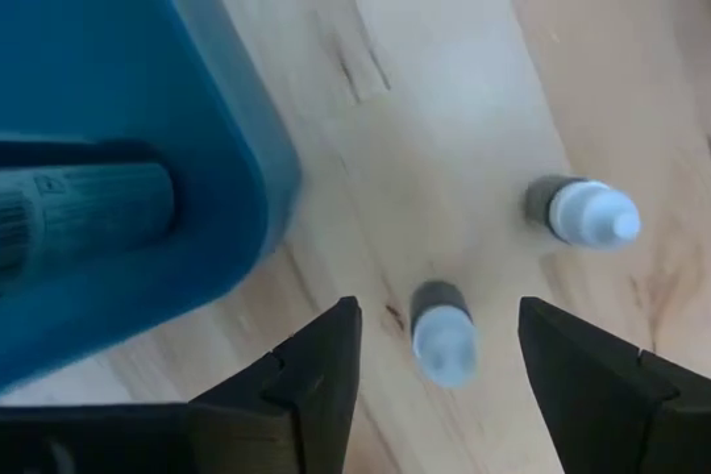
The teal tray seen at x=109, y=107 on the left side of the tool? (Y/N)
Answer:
Y
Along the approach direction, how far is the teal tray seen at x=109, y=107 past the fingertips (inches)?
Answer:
Approx. 1.8 inches
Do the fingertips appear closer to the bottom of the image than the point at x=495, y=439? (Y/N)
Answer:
N
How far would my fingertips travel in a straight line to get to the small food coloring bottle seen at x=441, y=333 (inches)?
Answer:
Approx. 0.2 inches
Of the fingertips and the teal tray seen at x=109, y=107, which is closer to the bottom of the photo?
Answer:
The fingertips
